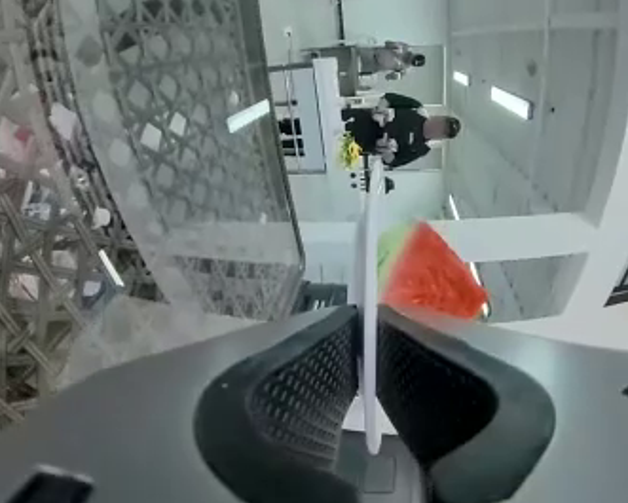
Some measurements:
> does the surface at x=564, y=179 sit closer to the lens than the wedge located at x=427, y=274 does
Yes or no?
no
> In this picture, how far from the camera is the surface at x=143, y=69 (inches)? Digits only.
8.2
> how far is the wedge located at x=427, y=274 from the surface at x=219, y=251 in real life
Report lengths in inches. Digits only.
11.0
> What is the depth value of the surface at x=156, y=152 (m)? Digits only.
0.249
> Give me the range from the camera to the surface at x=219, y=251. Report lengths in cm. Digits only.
35.3
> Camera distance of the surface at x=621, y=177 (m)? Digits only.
1.081
